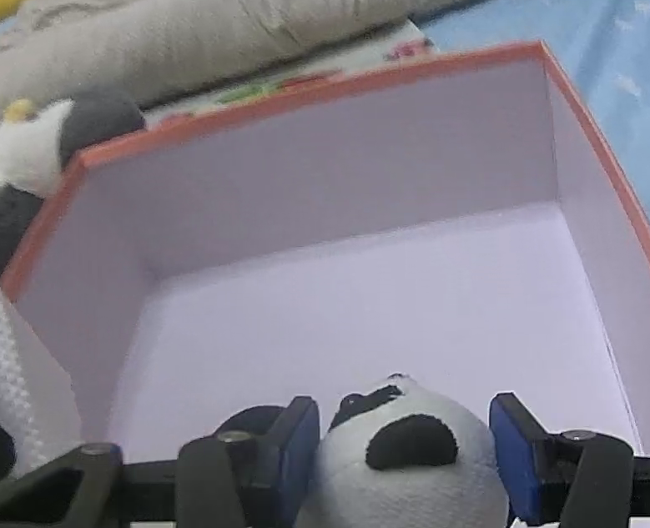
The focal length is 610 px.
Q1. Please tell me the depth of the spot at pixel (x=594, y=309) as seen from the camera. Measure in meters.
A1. About 0.321 meters from the camera.

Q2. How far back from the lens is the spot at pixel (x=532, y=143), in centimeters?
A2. 36.4 centimeters, roughly.

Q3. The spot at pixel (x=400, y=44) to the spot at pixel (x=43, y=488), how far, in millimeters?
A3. Roughly 607 millimeters.

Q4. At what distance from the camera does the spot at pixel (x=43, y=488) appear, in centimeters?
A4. Estimated at 8.0 centimeters.

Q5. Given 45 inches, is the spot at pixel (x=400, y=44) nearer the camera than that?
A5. Yes

